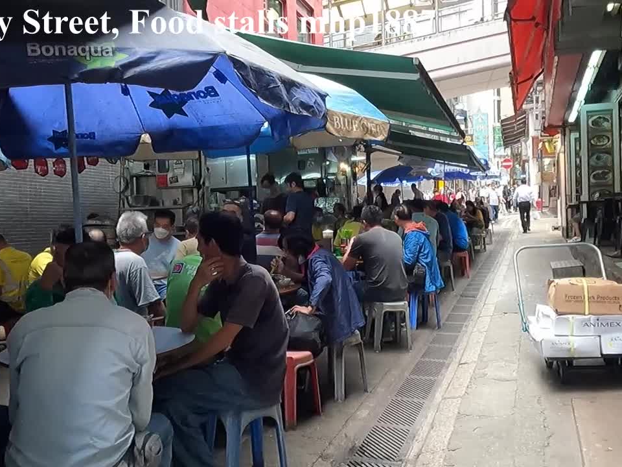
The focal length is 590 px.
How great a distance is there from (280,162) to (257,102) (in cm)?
909

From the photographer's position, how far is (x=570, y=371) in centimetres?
527

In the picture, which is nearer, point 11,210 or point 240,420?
point 240,420

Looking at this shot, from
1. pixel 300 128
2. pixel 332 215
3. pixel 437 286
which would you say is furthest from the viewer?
pixel 332 215

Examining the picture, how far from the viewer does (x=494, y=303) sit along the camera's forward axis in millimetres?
9083

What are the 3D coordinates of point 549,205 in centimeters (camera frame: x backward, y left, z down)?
(-3352, -1356, -160)

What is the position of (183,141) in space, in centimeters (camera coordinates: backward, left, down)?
(-554, 120, -86)

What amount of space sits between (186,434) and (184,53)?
1936 millimetres

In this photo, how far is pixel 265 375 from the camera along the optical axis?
3.29 m

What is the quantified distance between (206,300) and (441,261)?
22.0ft

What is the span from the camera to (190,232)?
6455 millimetres

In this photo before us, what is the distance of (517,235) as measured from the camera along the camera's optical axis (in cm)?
2076

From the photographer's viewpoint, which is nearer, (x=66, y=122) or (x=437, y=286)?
(x=66, y=122)

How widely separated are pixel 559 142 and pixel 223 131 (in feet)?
55.3

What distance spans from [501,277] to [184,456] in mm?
9552

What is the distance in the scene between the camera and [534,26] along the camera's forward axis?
8.29 m

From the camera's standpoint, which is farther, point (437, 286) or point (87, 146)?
point (437, 286)

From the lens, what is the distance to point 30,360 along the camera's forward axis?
222 cm

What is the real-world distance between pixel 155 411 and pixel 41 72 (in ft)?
5.85

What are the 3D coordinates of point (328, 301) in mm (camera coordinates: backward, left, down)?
(-4832, -141, 561)

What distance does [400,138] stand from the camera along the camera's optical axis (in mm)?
10404

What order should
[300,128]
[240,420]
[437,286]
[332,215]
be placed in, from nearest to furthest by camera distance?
[240,420]
[300,128]
[437,286]
[332,215]

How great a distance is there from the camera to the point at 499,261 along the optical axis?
548 inches
